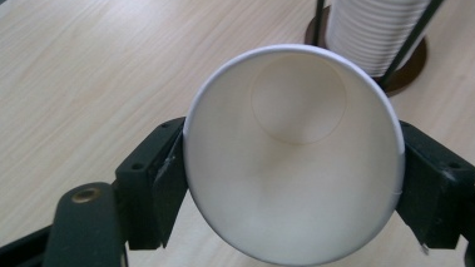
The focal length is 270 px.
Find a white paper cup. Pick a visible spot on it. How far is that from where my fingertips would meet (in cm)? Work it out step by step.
Where the fingertips would meet: at (279, 134), depth ~ 11.4 cm
White paper cup: at (293, 139), depth ~ 13.4 cm
Forward = object depth - fingertip depth = 13.4 - 11.4 = 2.0 cm
Right of the fingertips ~ 0.9 cm
Down from the fingertips ~ 0.4 cm
Distance = sqrt(forward**2 + right**2 + down**2) = sqrt(2.0**2 + 0.9**2 + 0.4**2) = 2.2 cm
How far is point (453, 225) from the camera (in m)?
0.068
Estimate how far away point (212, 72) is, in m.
0.254
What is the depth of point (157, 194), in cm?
7.0
